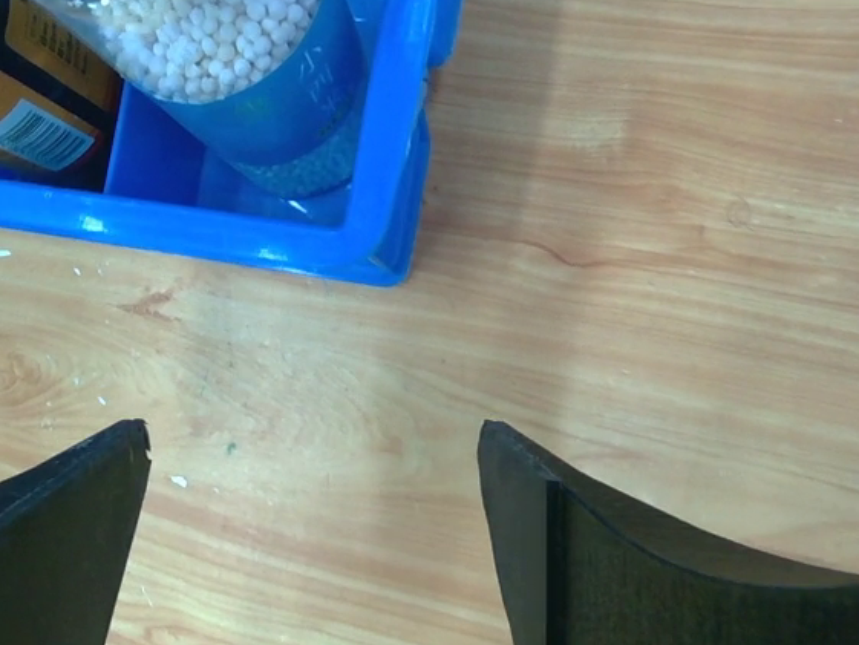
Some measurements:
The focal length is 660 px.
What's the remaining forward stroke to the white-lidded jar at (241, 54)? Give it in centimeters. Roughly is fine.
6cm
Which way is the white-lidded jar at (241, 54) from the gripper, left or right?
Left
